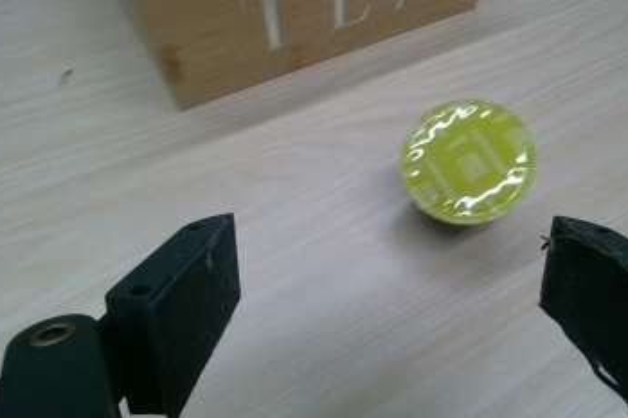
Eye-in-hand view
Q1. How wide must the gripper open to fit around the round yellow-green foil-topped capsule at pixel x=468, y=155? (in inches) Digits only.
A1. 2.1

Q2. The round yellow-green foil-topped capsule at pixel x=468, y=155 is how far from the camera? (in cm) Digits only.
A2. 16.1

